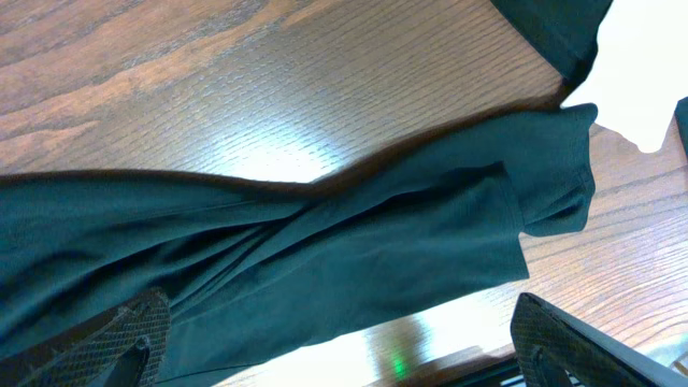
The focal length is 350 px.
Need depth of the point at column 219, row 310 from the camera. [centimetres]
Around 30.5 centimetres.
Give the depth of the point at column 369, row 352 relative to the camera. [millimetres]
Roughly 353 millimetres from the viewpoint.
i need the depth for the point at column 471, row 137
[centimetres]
Maybe 25.2 centimetres.
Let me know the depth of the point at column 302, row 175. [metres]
0.263 metres or so.
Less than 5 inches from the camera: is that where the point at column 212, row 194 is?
No
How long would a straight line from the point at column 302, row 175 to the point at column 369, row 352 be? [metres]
Close to 0.205 metres.
